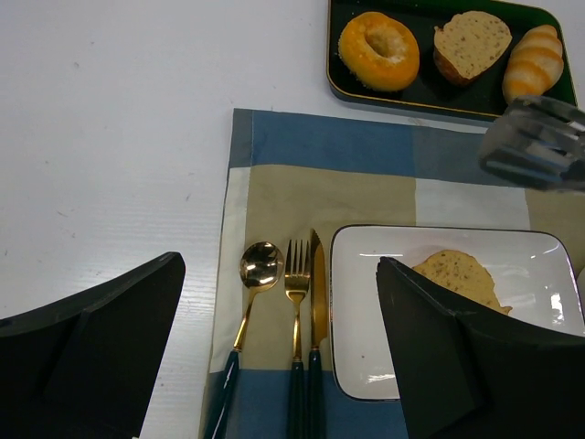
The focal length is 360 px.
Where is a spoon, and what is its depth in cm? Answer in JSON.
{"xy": [262, 261], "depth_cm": 33.8}
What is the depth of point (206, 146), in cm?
37.7
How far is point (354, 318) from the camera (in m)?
0.33
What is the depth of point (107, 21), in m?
0.41
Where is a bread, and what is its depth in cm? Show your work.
Location: (472, 41)
Edges: (450, 20), (489, 68)
Span in pixels = √((489 - 450)² + (68 - 20)²) = 62 px
Actual span ≈ 7.8 cm
Distance = focal length × actual span / span in pixels = 360 × 7.8 / 62 = 45.3 cm
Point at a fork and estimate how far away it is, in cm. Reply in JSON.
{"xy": [297, 269], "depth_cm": 34.5}
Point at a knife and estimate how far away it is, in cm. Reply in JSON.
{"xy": [315, 416], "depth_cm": 31.0}
